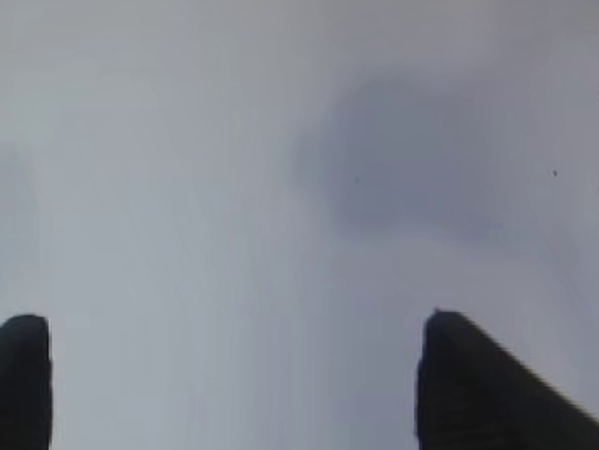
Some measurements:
real distance the spot at (315, 444) to the spot at (185, 150) (millimeters): 129
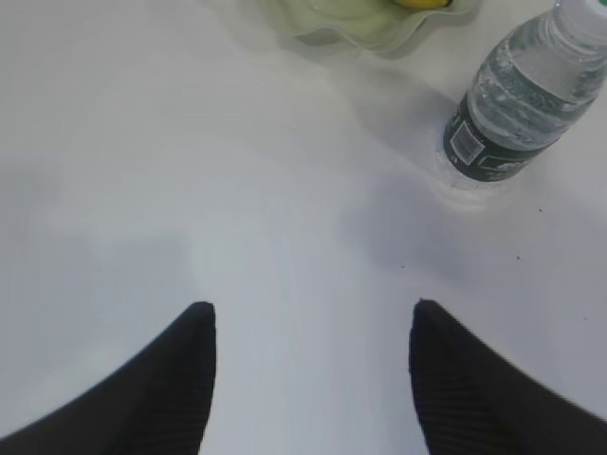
real distance the bottle located at (526, 95) to the spot at (156, 418) (millimeters): 230
